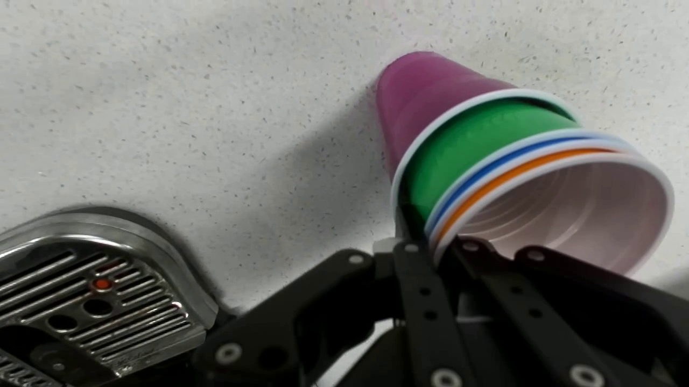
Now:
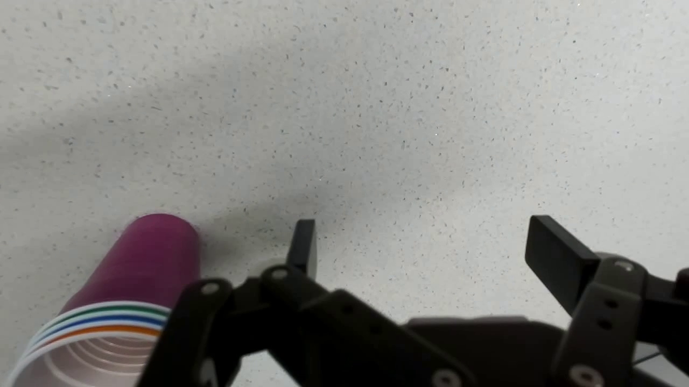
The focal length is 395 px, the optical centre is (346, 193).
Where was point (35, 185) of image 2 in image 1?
[288, 42]
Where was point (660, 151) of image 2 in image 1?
out of view
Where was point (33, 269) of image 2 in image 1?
[291, 146]
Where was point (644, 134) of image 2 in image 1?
out of view
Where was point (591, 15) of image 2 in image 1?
out of view
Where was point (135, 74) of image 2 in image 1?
out of view
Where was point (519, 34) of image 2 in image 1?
out of view
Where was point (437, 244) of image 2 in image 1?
out of view
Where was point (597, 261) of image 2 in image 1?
on the gripper
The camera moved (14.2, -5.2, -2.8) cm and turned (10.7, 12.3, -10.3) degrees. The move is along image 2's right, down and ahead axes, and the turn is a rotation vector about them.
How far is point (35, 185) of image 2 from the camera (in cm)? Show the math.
In image 1: (288, 42)
Lens distortion: small
With the camera's turn undone = (288, 42) rotated by (-10.7, -12.3, 10.3) degrees = (225, 101)
Shift in x = 225 - 35 = 190 px
Pixels from centre = 225 - 346 = -121 px
Depth = (focal length * move right - pixels from centre * move ahead) / shift = (395 * 14.2 - (-121) * (-2.8)) / 190 = (5609 - 338.8) / 190 = 5270.2 / 190 = 27.7 cm
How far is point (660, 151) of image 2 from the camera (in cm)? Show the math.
In image 1: out of view, so can't triangulate
Estimated depth ~ 39.2 cm
